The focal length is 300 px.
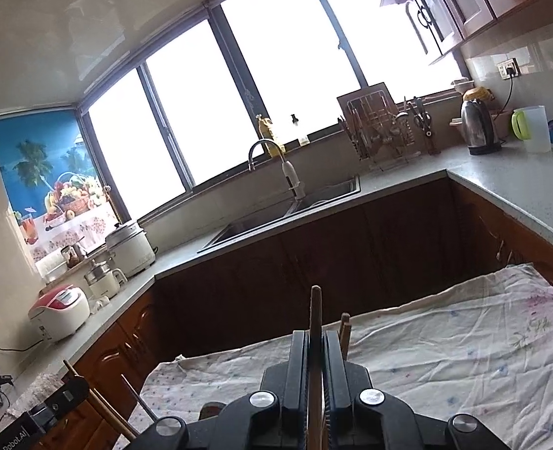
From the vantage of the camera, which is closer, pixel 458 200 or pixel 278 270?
pixel 458 200

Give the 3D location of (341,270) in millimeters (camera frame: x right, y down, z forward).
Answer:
(267, 187, 1218)

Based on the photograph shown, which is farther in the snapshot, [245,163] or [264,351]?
[245,163]

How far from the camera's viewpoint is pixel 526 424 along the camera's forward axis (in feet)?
0.56

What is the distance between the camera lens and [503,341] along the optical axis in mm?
290

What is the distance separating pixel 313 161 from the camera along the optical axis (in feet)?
5.38

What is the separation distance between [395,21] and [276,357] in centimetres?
189.9

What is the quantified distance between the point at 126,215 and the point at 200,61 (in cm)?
129.8

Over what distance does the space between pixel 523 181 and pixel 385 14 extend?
1.47 meters

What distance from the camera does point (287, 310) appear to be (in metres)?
1.34

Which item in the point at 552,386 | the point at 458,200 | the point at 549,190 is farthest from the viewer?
the point at 458,200

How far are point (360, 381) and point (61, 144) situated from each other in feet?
8.24

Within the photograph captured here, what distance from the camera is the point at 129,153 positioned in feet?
7.00

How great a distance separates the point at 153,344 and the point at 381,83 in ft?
5.60

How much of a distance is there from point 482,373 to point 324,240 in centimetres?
93.1

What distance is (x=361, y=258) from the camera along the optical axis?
1.18 meters

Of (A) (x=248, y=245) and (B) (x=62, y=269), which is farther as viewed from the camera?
(B) (x=62, y=269)

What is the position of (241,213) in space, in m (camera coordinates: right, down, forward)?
(-0.216, -0.071, 1.869)

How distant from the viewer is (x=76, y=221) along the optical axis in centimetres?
181.3

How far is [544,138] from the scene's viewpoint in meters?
0.70

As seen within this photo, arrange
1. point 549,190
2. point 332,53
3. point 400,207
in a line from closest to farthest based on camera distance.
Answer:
1. point 549,190
2. point 400,207
3. point 332,53

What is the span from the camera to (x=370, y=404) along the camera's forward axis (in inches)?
2.61

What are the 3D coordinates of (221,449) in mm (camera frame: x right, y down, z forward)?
(-14, 49, 53)
